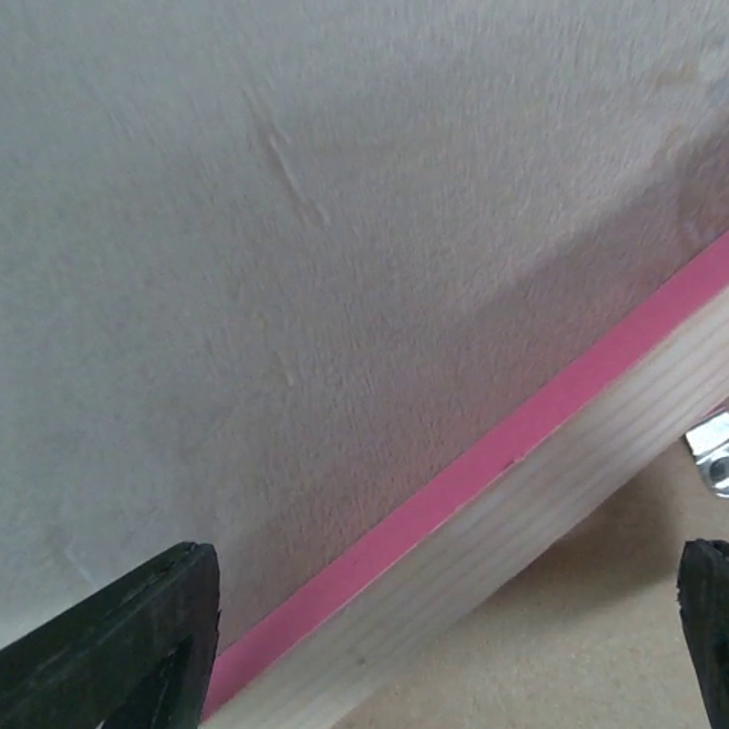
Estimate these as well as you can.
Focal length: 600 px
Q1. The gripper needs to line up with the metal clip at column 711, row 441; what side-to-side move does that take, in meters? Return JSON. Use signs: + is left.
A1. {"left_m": -0.043}

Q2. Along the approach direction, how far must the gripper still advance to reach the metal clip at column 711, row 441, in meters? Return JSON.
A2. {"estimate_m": 0.012}

